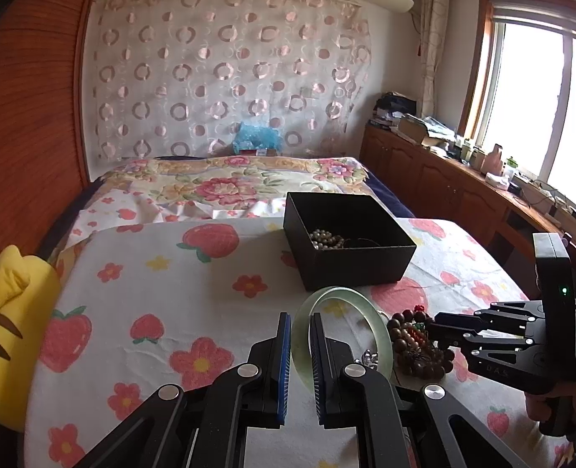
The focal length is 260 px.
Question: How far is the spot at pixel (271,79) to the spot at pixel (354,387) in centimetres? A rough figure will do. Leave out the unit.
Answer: 215

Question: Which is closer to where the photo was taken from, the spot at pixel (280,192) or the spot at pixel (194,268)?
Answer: spot at pixel (194,268)

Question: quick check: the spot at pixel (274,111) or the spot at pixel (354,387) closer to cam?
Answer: spot at pixel (354,387)

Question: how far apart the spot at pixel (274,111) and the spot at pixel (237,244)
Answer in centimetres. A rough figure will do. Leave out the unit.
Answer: 193

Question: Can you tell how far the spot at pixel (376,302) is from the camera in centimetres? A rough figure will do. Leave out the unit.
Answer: 27

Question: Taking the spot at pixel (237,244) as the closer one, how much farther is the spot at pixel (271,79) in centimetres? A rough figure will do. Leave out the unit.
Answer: 146

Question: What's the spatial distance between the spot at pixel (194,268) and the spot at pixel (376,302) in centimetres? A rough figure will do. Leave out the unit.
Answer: 21

